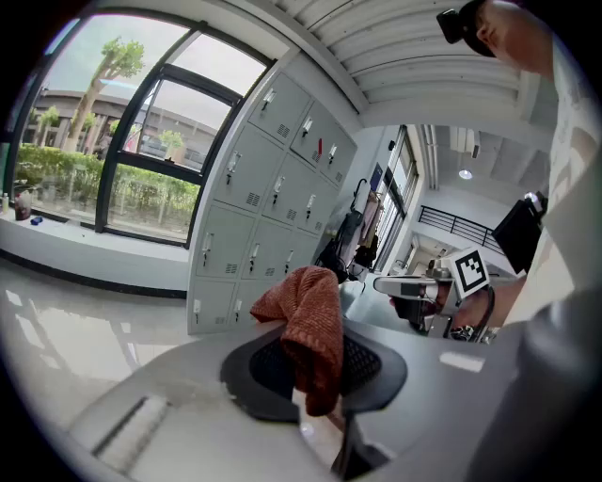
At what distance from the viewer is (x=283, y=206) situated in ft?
2.941

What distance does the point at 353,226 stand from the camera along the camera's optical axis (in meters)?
1.586

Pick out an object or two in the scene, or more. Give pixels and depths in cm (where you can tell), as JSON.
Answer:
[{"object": "cloth", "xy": [306, 324]}, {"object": "lockers", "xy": [253, 217], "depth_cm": 80.0}]

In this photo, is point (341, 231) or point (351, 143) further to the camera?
point (341, 231)

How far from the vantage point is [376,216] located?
1.623 m

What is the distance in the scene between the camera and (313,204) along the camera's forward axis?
104.2cm

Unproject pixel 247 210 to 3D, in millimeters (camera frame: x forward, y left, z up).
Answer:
(763, 319, 191)

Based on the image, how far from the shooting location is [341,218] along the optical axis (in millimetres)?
1734

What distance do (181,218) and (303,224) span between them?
1.151 m

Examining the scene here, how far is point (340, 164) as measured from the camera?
3.479 feet

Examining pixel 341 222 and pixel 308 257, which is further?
pixel 341 222

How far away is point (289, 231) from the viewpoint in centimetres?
98.9

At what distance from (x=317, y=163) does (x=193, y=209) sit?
46.52 inches

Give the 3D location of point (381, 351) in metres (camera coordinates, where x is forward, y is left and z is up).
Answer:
(0.053, -0.037, -0.051)

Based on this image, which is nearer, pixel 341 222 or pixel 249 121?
pixel 249 121

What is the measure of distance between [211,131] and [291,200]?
111.6cm

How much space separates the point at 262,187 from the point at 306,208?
1.168 ft

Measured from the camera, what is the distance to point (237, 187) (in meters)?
0.685
